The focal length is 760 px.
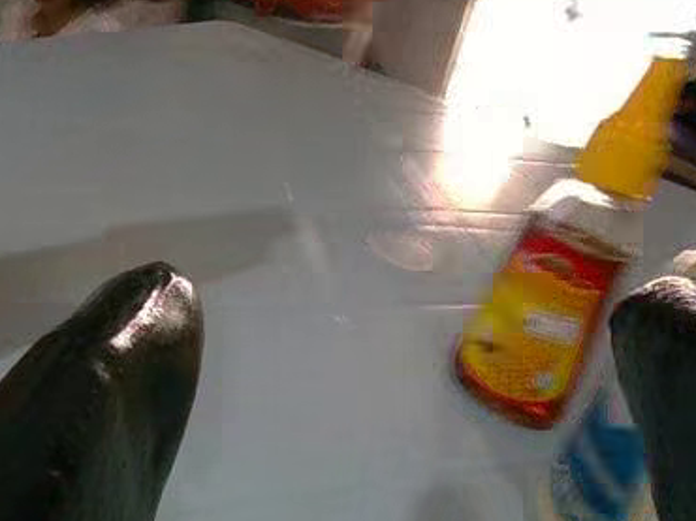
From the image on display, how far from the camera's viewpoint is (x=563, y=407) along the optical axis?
0.32 metres

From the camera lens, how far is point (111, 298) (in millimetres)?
87

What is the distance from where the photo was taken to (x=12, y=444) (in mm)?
63

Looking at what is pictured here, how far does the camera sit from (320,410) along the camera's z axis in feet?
0.98

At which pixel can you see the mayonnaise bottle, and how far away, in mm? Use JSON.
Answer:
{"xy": [606, 506], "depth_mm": 248}

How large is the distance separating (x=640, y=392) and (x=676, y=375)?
1.0 centimetres

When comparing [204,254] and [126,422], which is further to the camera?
[204,254]

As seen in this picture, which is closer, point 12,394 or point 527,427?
point 12,394

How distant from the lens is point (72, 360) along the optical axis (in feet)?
0.24

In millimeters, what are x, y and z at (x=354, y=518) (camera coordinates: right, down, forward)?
(2, 87, 253)

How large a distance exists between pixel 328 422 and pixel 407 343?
0.258 feet

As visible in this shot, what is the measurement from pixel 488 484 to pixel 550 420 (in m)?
0.05

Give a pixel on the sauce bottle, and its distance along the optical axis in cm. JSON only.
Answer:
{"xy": [550, 294], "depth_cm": 30.2}

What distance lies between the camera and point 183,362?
92 mm

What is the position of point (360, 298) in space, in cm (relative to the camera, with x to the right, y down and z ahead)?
(0.6, 1.9, 38.6)

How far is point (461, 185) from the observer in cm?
57.9

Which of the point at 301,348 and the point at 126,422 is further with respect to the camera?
the point at 301,348

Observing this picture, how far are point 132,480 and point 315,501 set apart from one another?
0.19 meters

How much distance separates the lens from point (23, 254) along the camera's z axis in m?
0.34
